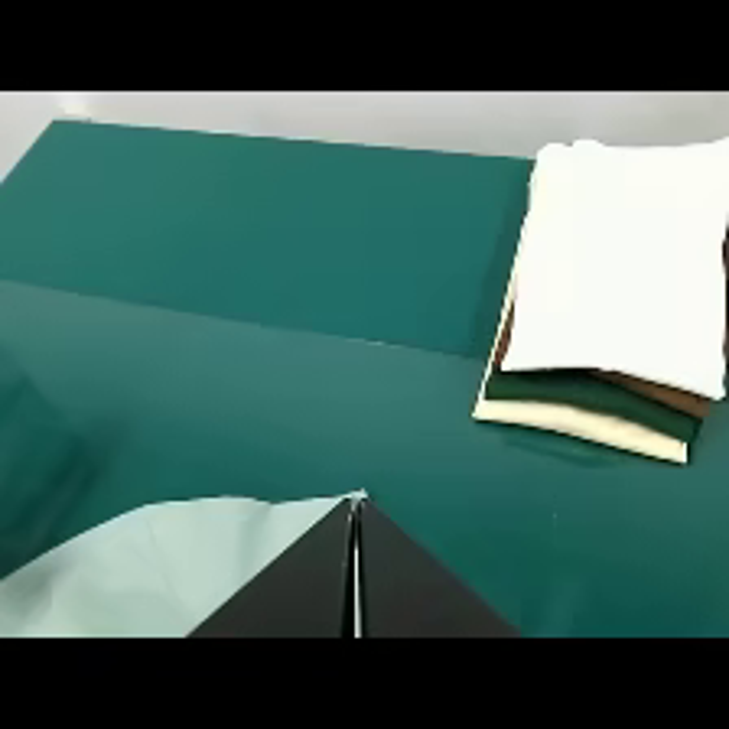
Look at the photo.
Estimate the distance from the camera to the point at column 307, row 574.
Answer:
about 0.125m
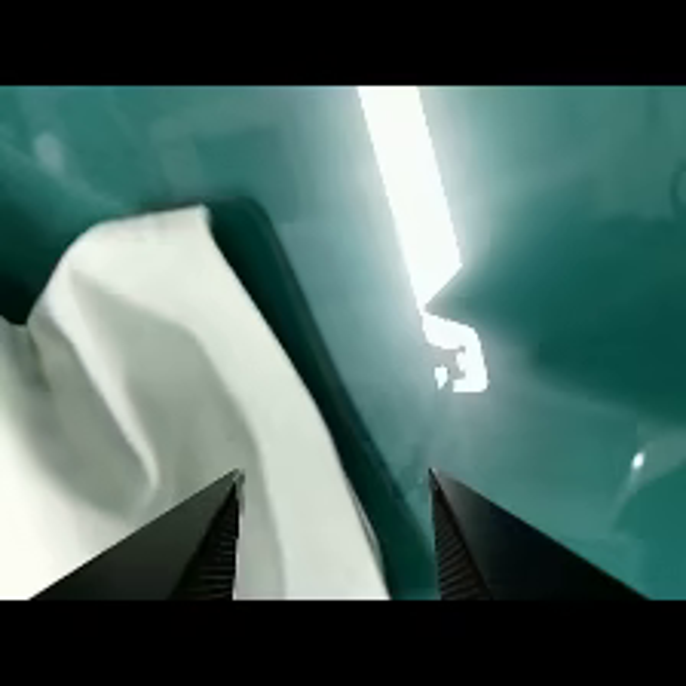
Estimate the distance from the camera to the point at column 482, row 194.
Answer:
about 0.166m
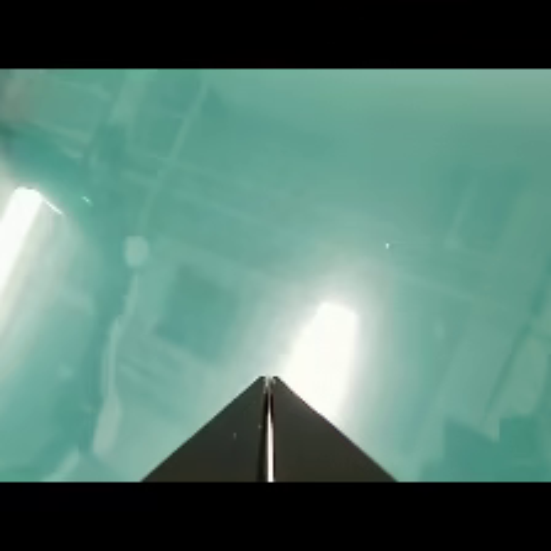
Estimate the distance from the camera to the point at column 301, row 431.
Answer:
about 0.126m
